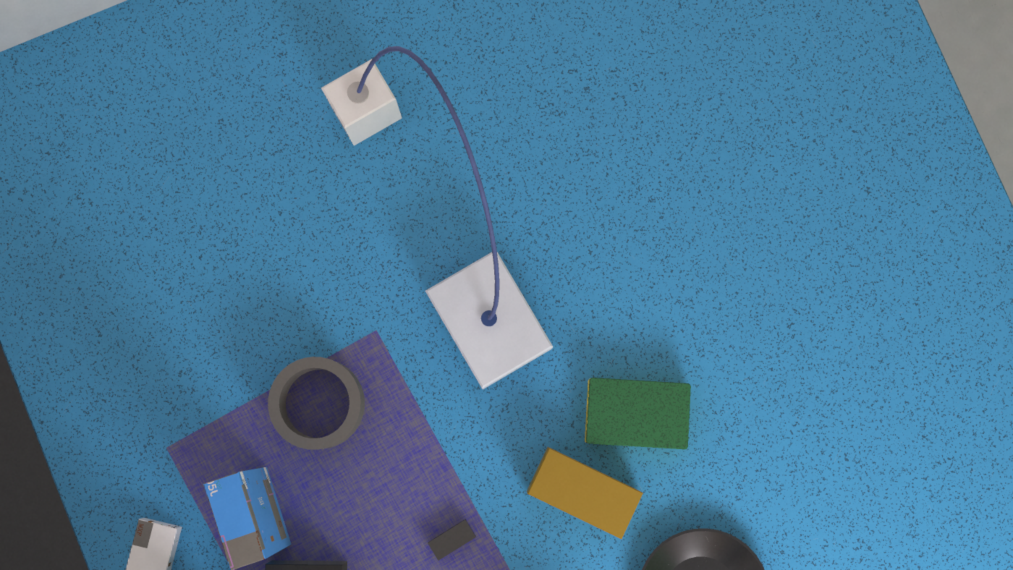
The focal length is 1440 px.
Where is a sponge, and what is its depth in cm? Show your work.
Location: (637, 413)
Edges: (586, 410), (689, 416)
Span in the image = √((689 − 586)² + (416 − 410)²) = 103 px
Physical span ≈ 11.3 cm
Distance from the camera = focal length × physical span / span in the image = 1440 × 11.3 / 103 = 158.0 cm
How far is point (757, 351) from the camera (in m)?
1.607
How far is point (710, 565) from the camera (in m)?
1.579
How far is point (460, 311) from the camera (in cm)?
155.8
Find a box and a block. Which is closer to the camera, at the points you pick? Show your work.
Box: at (247, 516), depth ≈ 141.2 cm
Block: at (451, 539), depth ≈ 156.7 cm
Compare the depths: 141.2 < 156.7
Closer: box
